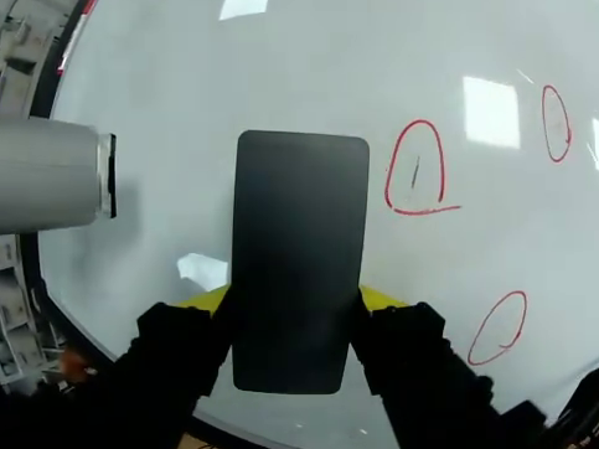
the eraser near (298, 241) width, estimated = 44 millimetres.
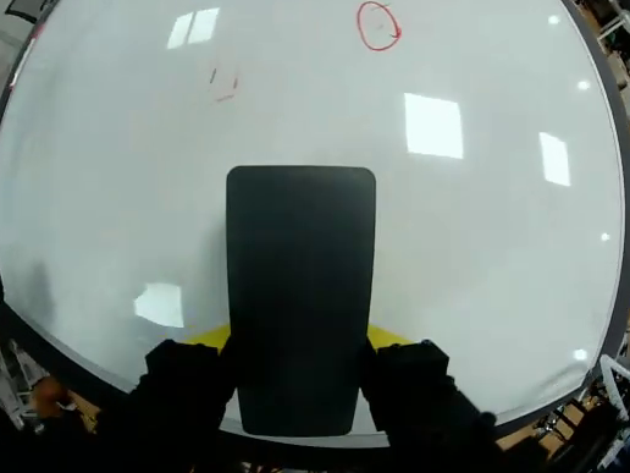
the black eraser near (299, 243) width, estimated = 48 millimetres.
